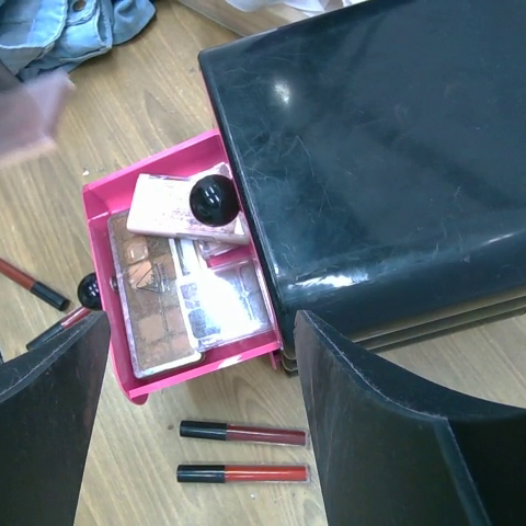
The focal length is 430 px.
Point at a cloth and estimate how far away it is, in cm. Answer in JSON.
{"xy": [37, 37], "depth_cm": 46.7}
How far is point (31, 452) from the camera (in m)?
0.087
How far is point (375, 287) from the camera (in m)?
0.197
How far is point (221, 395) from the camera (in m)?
0.363
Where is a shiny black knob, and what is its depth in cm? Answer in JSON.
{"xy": [213, 194], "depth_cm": 24.5}
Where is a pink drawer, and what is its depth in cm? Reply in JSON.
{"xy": [106, 196], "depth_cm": 35.5}
